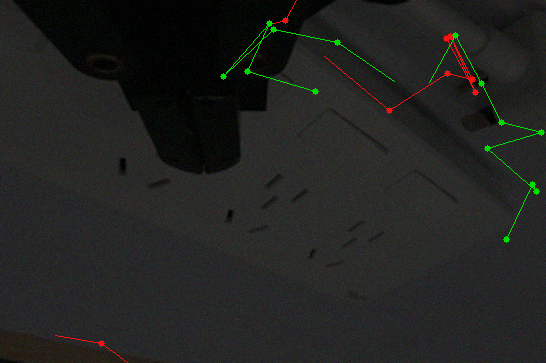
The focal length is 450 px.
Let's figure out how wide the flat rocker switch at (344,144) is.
1.3 centimetres
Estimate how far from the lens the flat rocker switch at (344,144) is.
14.0 centimetres
